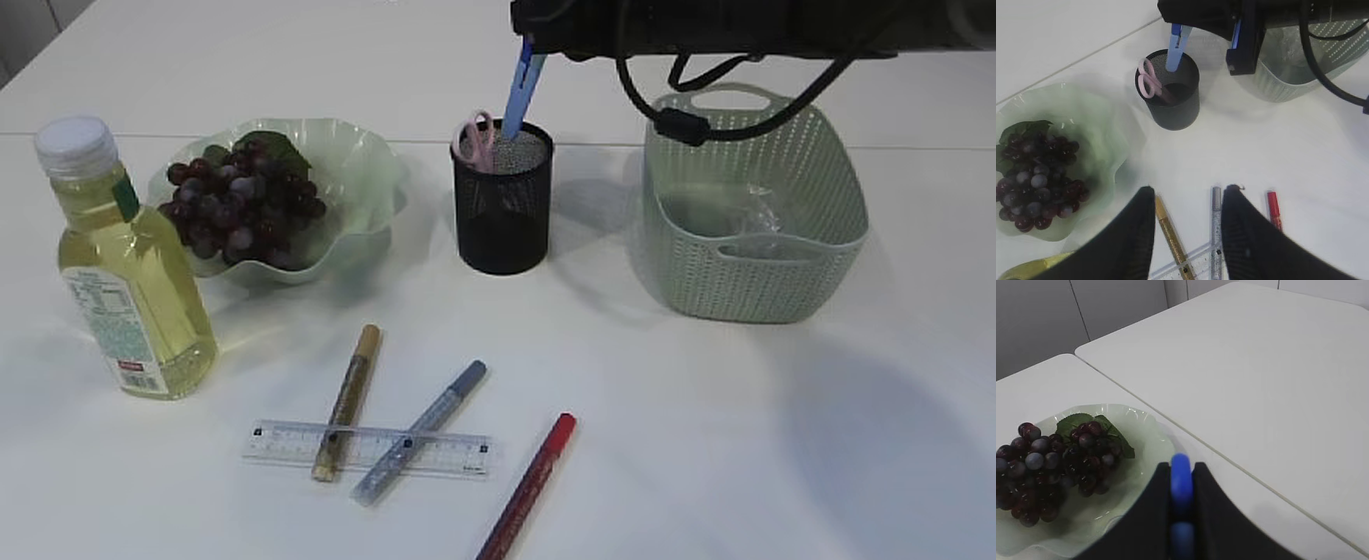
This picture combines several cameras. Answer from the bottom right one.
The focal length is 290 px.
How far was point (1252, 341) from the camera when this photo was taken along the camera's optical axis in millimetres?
634

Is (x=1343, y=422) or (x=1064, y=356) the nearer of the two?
(x=1343, y=422)

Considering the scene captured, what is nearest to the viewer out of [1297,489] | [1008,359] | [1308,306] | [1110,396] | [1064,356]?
[1297,489]

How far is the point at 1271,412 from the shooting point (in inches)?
17.90

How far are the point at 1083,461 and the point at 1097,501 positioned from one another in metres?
0.06

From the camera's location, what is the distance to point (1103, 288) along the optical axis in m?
1.04

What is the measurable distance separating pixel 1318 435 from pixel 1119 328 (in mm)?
949

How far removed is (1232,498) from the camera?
0.35m

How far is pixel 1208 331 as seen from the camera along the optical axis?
27.27 inches

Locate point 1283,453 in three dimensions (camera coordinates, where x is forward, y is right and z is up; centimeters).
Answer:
(39.1, 13.5, -4.4)

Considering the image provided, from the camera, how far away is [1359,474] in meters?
0.36

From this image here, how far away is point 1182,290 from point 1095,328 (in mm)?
387

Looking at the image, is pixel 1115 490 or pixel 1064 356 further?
pixel 1064 356

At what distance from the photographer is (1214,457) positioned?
0.40m

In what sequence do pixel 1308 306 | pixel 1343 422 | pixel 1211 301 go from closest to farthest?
pixel 1343 422
pixel 1308 306
pixel 1211 301

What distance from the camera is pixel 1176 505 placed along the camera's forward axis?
96 millimetres

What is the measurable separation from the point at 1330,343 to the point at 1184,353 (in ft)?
0.97

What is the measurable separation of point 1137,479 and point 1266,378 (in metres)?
0.29

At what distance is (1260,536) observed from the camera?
0.07 m

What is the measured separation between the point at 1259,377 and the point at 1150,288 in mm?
840

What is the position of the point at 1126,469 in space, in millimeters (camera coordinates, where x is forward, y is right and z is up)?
(395, -75, -66)

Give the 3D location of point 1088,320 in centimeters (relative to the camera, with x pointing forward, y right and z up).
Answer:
(105.1, -33.9, 36.1)

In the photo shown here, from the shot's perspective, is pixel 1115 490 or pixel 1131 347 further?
pixel 1131 347
